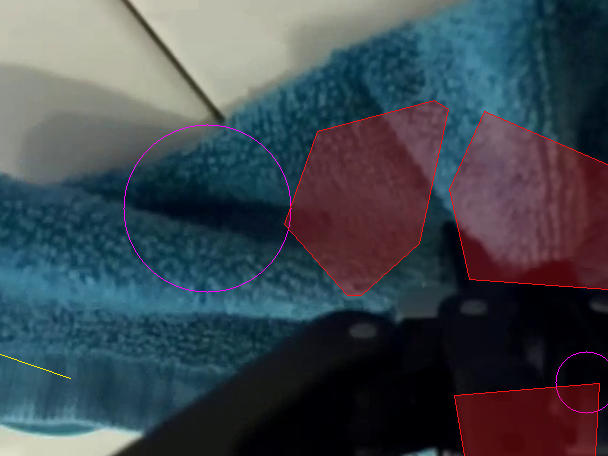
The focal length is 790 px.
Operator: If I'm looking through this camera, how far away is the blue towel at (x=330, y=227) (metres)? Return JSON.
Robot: {"value_m": 0.170}
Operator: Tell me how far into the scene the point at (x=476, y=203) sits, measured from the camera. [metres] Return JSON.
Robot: {"value_m": 0.150}
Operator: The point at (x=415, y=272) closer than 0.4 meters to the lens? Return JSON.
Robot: {"value": true}
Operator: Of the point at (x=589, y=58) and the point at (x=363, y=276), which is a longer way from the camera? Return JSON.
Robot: {"value": "point at (x=363, y=276)"}
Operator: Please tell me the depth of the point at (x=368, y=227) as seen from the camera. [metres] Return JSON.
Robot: {"value_m": 0.168}
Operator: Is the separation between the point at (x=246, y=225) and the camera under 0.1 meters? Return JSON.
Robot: {"value": false}
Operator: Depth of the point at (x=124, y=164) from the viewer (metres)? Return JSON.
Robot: {"value_m": 0.173}
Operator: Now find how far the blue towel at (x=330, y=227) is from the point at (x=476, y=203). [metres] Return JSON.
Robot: {"value_m": 0.034}
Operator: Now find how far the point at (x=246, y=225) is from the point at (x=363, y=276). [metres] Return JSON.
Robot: {"value_m": 0.028}
